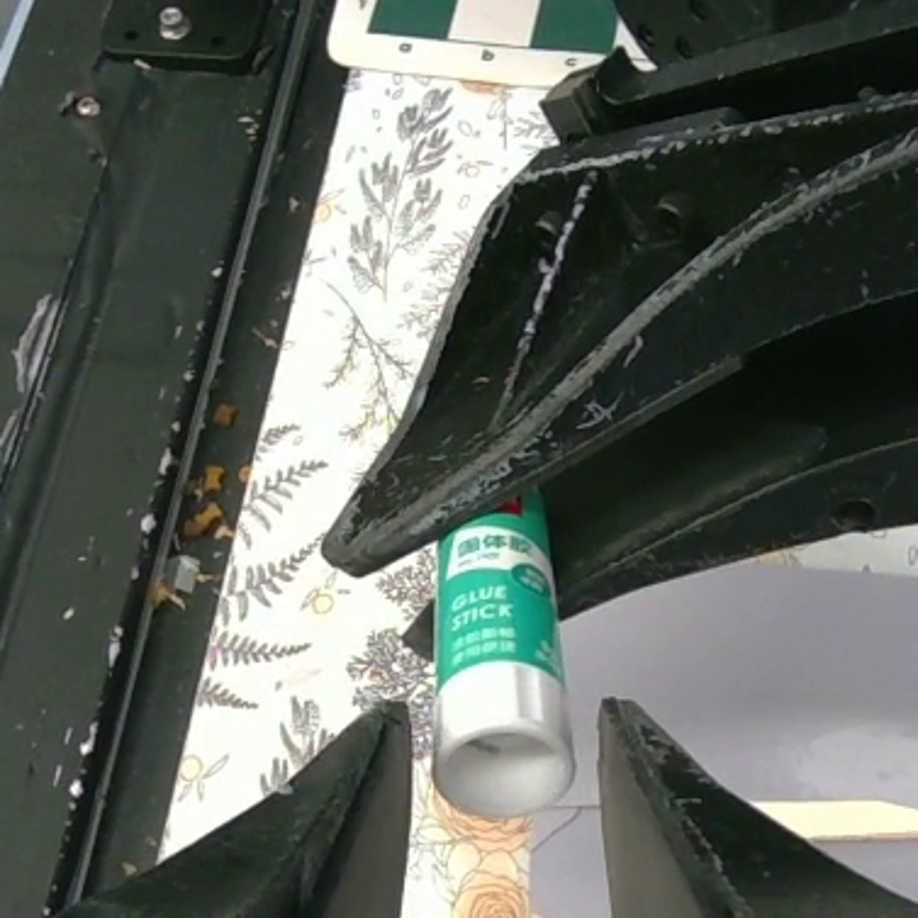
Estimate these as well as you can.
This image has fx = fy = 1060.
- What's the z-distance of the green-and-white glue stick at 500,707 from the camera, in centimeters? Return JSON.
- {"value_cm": 14.0}
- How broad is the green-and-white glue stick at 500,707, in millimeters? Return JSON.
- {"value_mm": 17}
